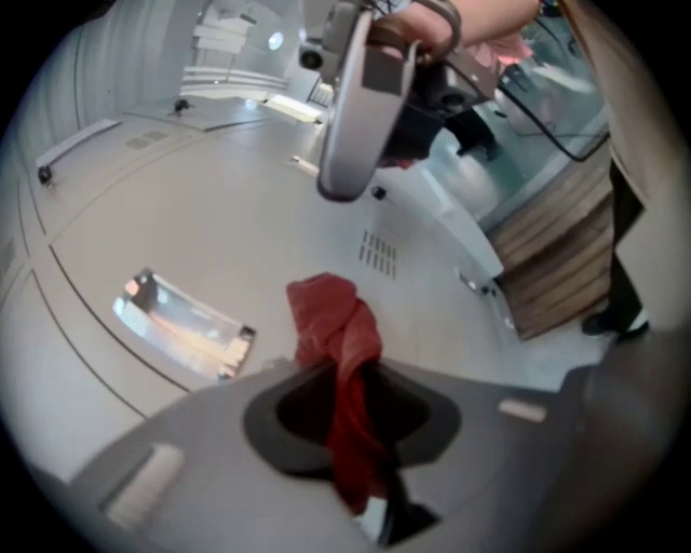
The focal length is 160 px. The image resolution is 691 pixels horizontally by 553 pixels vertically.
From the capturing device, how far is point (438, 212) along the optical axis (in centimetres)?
51.9

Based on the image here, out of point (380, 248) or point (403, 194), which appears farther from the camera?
point (403, 194)

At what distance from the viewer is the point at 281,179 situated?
202mm

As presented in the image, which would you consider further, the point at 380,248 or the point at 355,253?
the point at 380,248

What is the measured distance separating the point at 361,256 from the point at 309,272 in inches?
3.05

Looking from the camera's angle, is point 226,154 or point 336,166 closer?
point 336,166

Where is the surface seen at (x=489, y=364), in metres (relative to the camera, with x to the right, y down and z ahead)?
(0.314, 0.193, 0.264)

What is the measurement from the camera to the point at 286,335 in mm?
113

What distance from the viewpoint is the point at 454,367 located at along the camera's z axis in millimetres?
194

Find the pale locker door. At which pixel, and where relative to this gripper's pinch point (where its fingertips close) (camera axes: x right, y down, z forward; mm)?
(216, 205), offset (-141, -126, 21)

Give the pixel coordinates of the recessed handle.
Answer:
[184, 325]

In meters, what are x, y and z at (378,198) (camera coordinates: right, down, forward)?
(0.057, -0.144, 0.277)

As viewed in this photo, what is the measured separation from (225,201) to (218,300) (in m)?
0.111

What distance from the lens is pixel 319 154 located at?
0.314 metres

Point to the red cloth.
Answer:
[334, 325]

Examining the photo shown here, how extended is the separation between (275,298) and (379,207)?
270mm

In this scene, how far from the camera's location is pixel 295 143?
0.968 feet

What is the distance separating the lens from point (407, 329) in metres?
0.181

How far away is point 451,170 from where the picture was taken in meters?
0.733

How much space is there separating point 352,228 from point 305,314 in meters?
0.151
